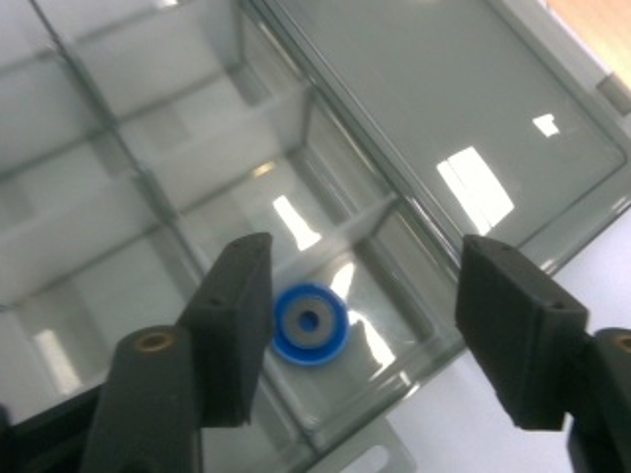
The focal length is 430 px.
- How far into the scene is the point at 318,211, counting from the camera?
A. 172 mm B. 88 mm
- A
- Between the opened lid at pixel 462,127 and the point at 154,251, what's closest to the camera?
A. the opened lid at pixel 462,127 B. the point at 154,251
- B
- How far from the camera would you say the point at 537,436 is?
A. 77 mm B. 156 mm C. 109 mm
- B
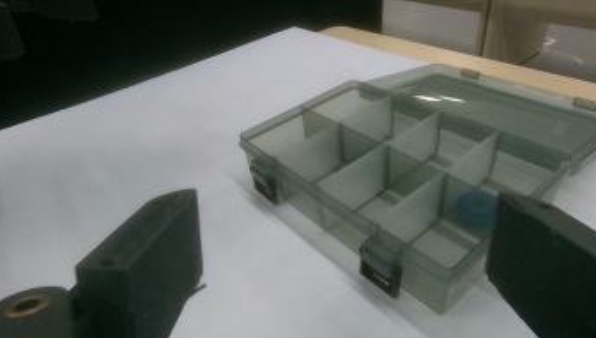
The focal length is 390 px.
- How far into the scene is the box at pixel 395,170, counting from the camera?
A. 275 mm B. 389 mm
- A
- Between the point at 147,103 and the point at 53,275, what's closest to the camera?
A. the point at 147,103 B. the point at 53,275
- B
- How far from the camera would you say the point at 296,92 is?
A. 77 mm B. 251 mm C. 455 mm D. 139 mm
- C
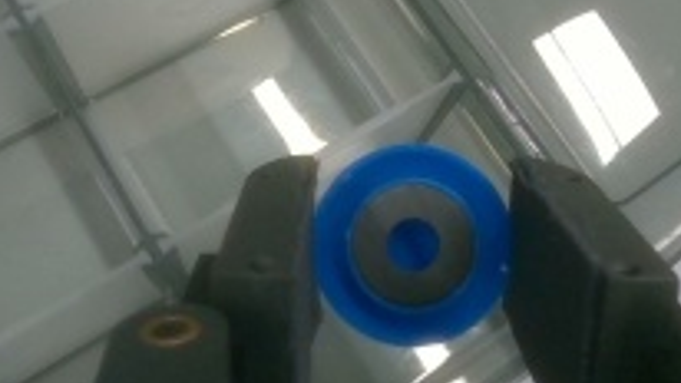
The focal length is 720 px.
- How far into the scene is the blue disc at pixel 411,245, counting from the camera?
A. 90 mm B. 158 mm
- A
- Between the point at 57,74 and the point at 226,104, what's closest to the camera?
A. the point at 57,74 B. the point at 226,104
- A
- How far from the camera would you say the point at 332,24 is?
A. 330 mm B. 174 mm
- B
